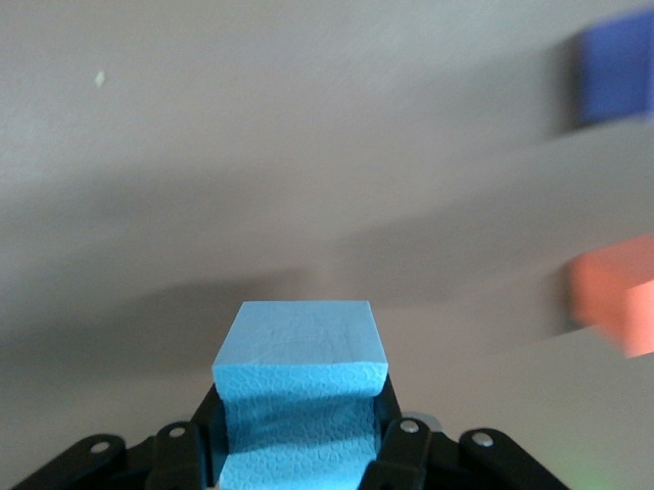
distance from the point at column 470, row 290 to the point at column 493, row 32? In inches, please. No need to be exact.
They're about 7 inches apart.
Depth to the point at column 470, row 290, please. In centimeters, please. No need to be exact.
Roughly 31 centimeters.
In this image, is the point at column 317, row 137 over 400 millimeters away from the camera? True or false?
False
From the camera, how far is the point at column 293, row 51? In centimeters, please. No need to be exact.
About 24 centimeters.
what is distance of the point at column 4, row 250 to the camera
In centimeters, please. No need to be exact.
The point at column 4, row 250 sits about 26 centimeters away.
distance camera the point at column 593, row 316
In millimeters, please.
312 millimeters.
